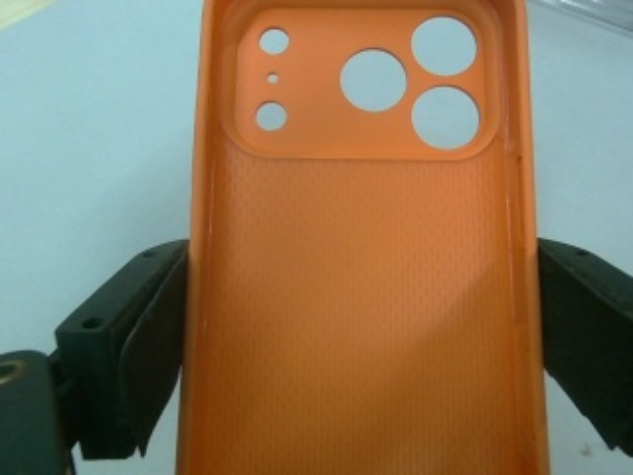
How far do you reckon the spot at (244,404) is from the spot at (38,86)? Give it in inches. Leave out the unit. 9.6
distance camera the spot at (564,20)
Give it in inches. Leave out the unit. 9.9
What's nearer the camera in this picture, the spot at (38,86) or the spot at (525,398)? spot at (525,398)
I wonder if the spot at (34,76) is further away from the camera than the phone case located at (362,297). yes
